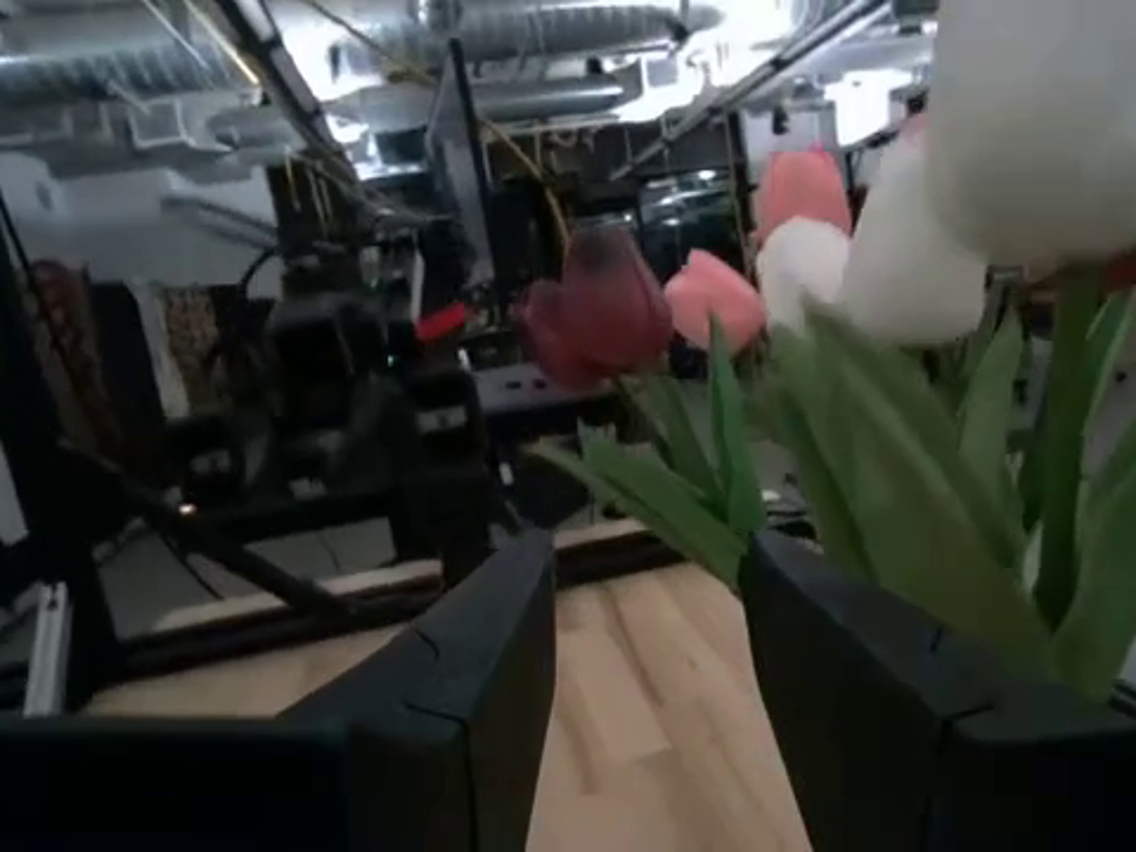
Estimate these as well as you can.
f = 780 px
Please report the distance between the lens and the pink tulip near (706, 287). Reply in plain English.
The depth of the pink tulip near (706, 287) is 33.4 cm.

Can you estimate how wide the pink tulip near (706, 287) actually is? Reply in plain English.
Side to side, the width of the pink tulip near (706, 287) is about 4.4 cm.

